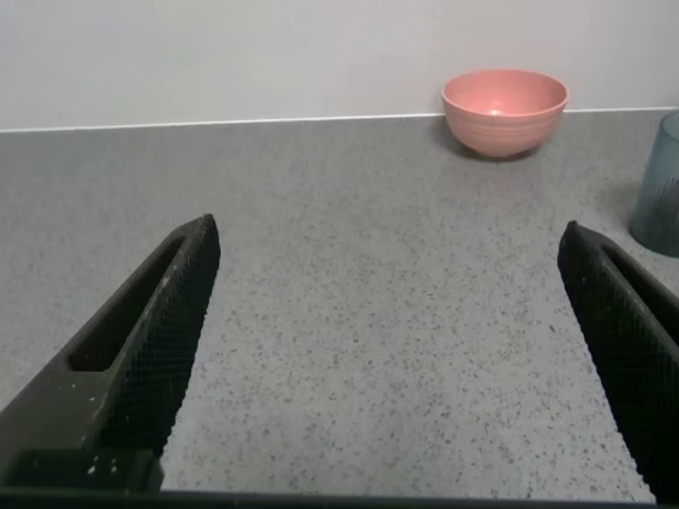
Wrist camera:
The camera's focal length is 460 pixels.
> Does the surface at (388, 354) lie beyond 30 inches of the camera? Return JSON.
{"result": false}
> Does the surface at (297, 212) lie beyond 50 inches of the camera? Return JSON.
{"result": false}
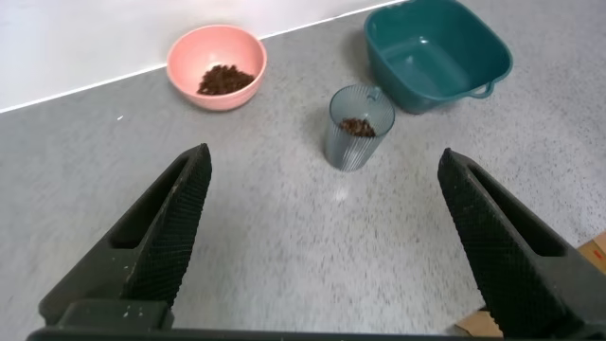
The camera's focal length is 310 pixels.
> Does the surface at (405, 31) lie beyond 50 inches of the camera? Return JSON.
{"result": false}
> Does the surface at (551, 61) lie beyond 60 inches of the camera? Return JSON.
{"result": false}
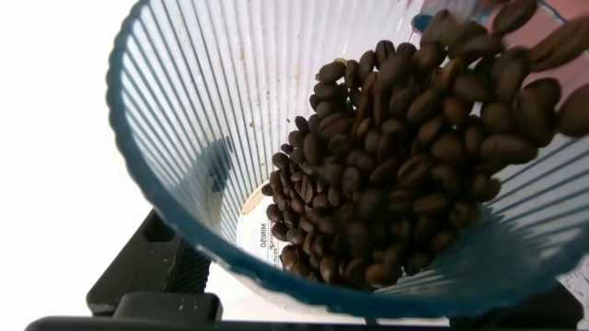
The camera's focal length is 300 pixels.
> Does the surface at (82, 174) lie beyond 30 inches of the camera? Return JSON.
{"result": false}
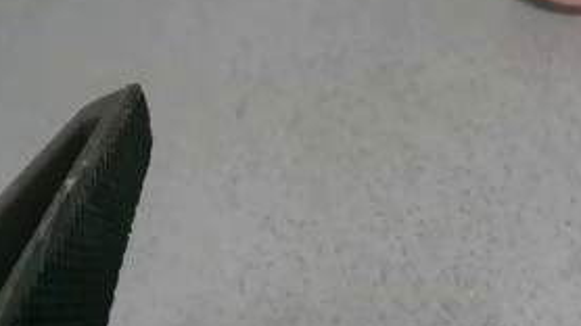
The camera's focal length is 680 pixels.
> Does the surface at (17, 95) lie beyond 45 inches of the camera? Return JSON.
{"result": false}
